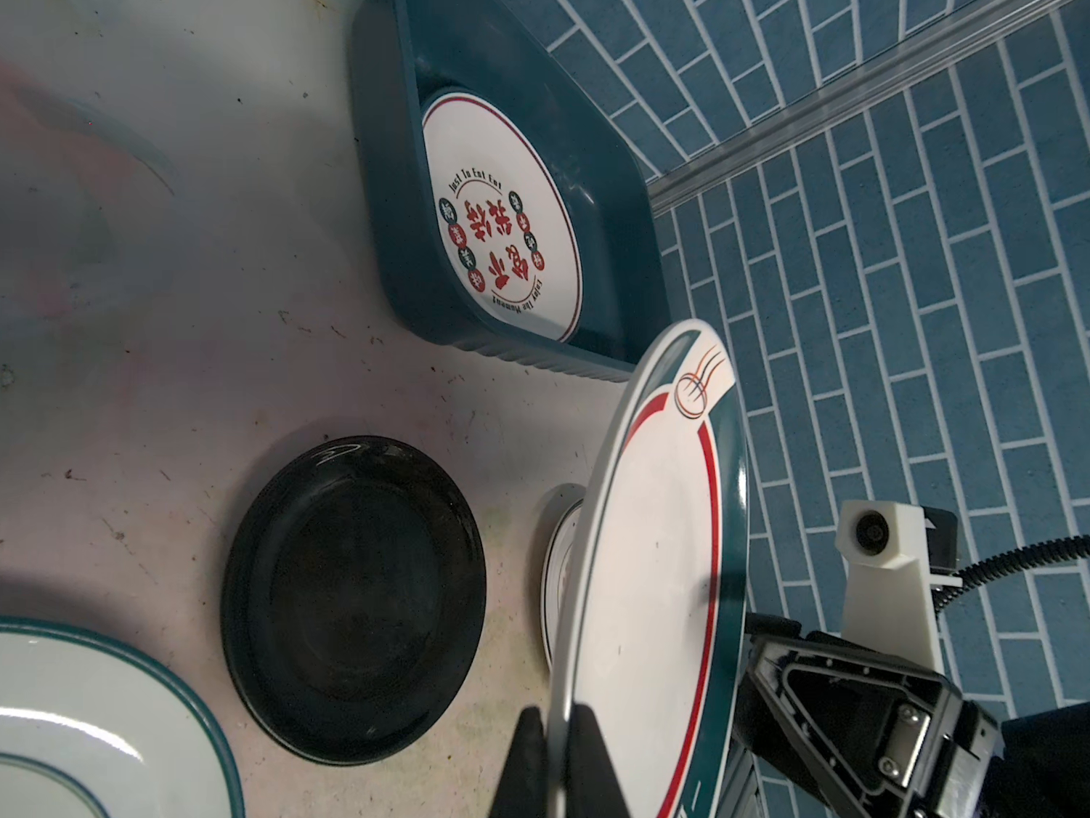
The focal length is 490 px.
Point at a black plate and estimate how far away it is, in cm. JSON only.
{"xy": [354, 598], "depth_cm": 25.4}
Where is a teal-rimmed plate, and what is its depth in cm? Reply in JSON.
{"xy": [643, 596], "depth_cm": 16.0}
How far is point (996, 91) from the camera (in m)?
0.525
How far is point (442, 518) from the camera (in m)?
0.300
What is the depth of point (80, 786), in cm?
16.6
